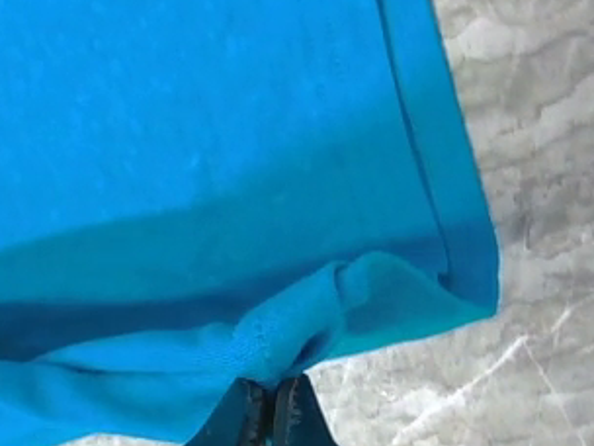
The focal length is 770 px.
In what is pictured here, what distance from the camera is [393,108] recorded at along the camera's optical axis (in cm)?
21.6

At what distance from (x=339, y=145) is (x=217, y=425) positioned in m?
0.126

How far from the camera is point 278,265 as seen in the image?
0.772 ft

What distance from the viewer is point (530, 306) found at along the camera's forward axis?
0.221 meters

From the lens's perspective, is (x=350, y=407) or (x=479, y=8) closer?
(x=479, y=8)

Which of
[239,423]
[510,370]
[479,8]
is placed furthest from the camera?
[510,370]

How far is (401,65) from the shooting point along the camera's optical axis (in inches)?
8.39

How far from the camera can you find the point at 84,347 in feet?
0.834

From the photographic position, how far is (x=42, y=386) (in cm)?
25.8

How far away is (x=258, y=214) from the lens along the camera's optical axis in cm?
23.3

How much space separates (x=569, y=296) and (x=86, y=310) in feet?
0.503

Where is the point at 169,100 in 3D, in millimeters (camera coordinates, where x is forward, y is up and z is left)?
(231, 36, 38)

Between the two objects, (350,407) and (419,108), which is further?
(350,407)

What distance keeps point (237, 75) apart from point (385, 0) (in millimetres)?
46

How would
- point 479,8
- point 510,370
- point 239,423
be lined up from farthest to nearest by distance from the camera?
1. point 510,370
2. point 479,8
3. point 239,423

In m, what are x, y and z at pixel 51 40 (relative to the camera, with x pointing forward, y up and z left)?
(0.236, 0.054, 0.074)

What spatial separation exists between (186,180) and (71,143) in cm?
3.9

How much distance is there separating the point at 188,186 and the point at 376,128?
6.0 cm

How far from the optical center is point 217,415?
0.115m

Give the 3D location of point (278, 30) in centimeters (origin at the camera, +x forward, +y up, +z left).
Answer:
(21.9, 5.3, 0.5)

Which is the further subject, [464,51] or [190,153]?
[190,153]

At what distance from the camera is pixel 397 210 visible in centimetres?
22.3

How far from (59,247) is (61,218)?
0.033 feet
